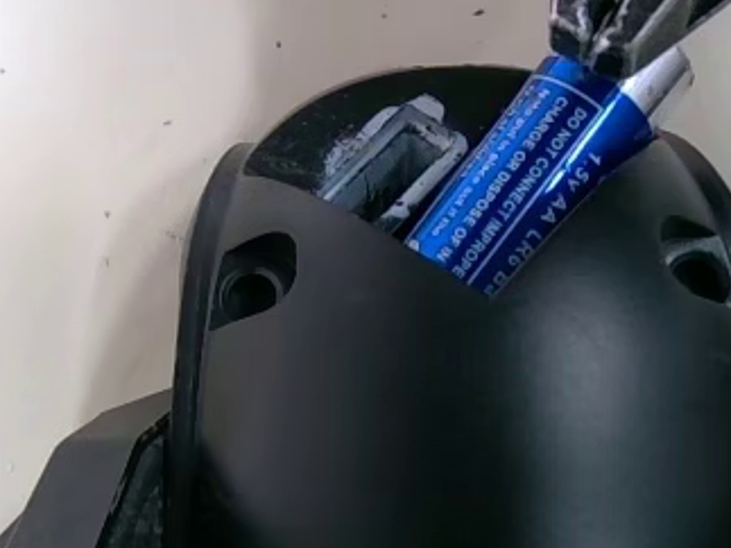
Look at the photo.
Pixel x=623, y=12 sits 3 inches from the camera.
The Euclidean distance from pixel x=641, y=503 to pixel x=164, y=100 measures 3 inches.
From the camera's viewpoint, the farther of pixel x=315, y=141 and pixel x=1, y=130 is pixel x=1, y=130.
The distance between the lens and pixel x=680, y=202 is 3 inches.
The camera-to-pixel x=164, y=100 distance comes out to 5 inches.
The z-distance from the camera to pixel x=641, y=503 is 3 inches.
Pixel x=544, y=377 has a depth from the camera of 3 inches.
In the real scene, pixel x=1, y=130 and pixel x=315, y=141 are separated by 2 inches, point to point.
